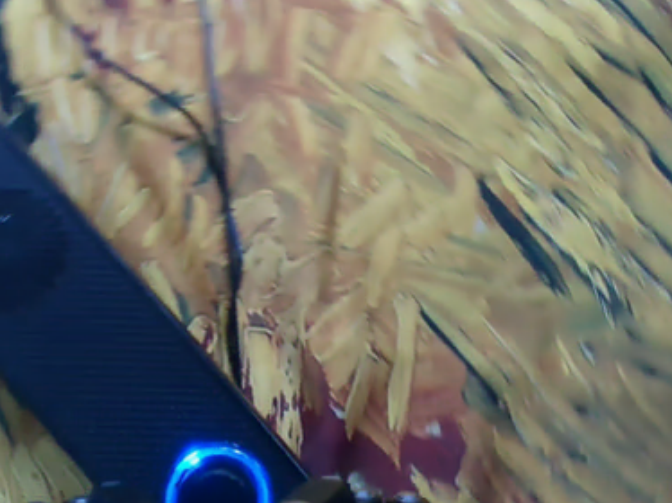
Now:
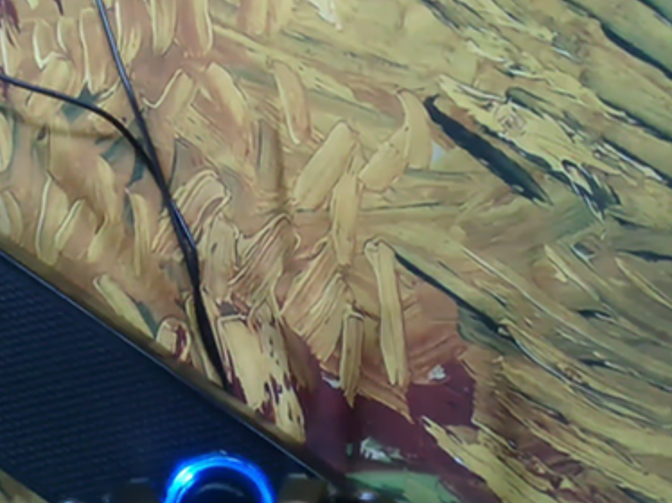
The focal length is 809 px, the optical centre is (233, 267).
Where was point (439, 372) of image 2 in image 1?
[435, 428]
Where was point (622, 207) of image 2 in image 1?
[633, 320]
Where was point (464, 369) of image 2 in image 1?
[459, 431]
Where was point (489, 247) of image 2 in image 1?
[507, 324]
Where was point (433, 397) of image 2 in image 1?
[425, 451]
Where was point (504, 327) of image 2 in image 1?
[503, 402]
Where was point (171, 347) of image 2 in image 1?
[200, 341]
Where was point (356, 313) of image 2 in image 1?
[373, 354]
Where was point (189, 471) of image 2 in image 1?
[197, 455]
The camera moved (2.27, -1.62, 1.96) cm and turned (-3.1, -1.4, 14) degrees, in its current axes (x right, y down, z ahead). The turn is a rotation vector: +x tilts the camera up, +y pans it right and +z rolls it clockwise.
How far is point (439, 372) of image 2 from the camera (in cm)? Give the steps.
Same point in image 1: (435, 428)
Lens distortion: small
Corrected for the turn = (435, 428) rotated by (3.1, 1.4, -14) degrees = (482, 329)
Shift in x = 482 − 439 = 43 px
Pixels from centre = 482 − 233 = 249 px
Depth = (focal length × move right − pixels from centre × move ahead) / shift = (809 × 2.27 − 249 × 1.96) / 43 = (1836.43 − 488.04) / 43 = 1348.39 / 43 = 31.4 cm
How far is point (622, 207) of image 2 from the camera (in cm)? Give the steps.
Same point in image 1: (633, 320)
Lens distortion: small
Corrected for the turn = (633, 320) rotated by (3.1, 1.4, -14) degrees = (654, 175)
Shift in x = 654 − 622 = 32 px
Pixels from centre = 654 − 233 = 421 px
Depth = (focal length × move right − pixels from centre × move ahead) / shift = (809 × 2.27 − 421 × 1.96) / 32 = (1836.43 − 825.16) / 32 = 1011.27 / 32 = 31.6 cm
